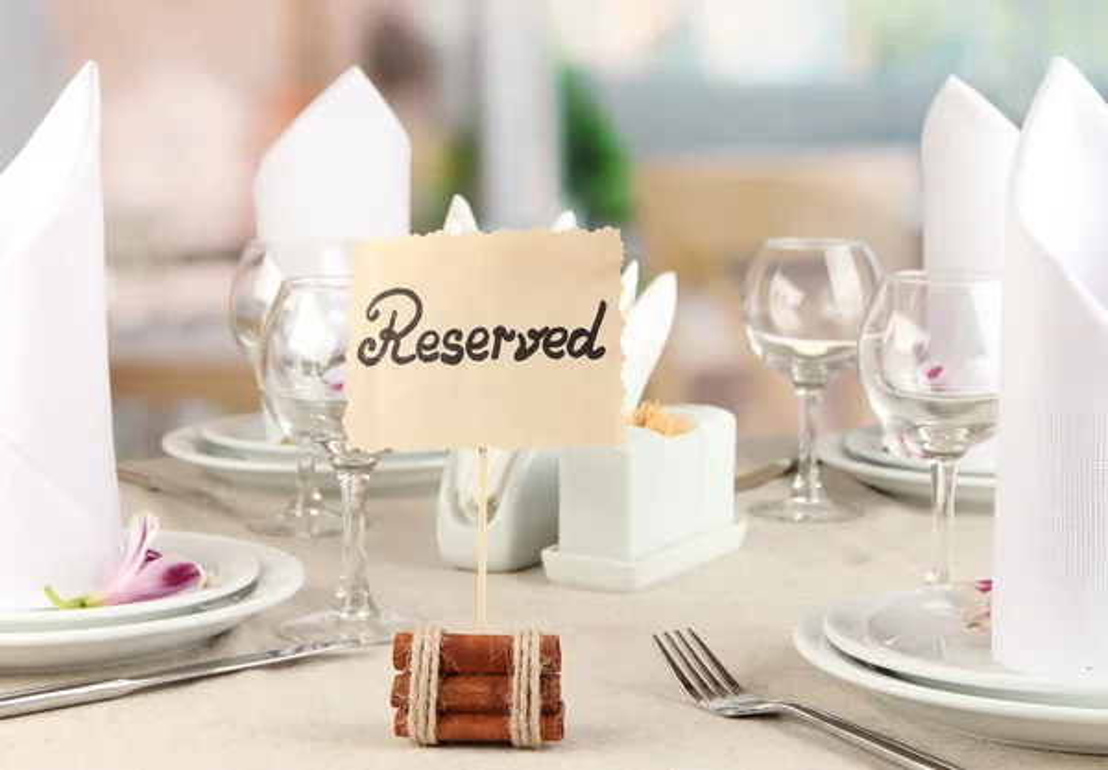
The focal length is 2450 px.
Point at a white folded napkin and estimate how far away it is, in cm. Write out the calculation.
Pixel: (964, 200)
Opposite edges: (957, 78), (972, 466)
Apparent size = √((972 − 957)² + (466 − 78)²) = 388 px
True size ≈ 21.5 cm
Depth = focal length × true size ÷ apparent size = 2450 × 21.5 ÷ 388 = 135.8 cm
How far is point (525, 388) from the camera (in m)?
0.966
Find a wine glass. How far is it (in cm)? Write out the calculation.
Pixel: (318, 421)
Opposite edges: (296, 281), (359, 643)
Apparent size = √((359 − 296)² + (643 − 281)²) = 367 px
True size ≈ 15.8 cm
Depth = focal length × true size ÷ apparent size = 2450 × 15.8 ÷ 367 = 105.5 cm
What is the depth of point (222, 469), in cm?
143.2
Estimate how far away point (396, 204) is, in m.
1.475
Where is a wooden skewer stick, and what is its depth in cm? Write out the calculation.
Pixel: (482, 538)
Opposite edges: (481, 632), (482, 447)
Apparent size = √((482 − 481)² + (632 − 447)²) = 185 px
True size ≈ 7.4 cm
Depth = focal length × true size ÷ apparent size = 2450 × 7.4 ÷ 185 = 98.0 cm
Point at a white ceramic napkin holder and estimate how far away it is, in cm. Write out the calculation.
Pixel: (647, 506)
Opposite edges: (547, 573), (734, 447)
Apparent size = √((734 − 547)² + (573 − 447)²) = 225 px
True size ≈ 10.9 cm
Depth = focal length × true size ÷ apparent size = 2450 × 10.9 ÷ 225 = 118.7 cm
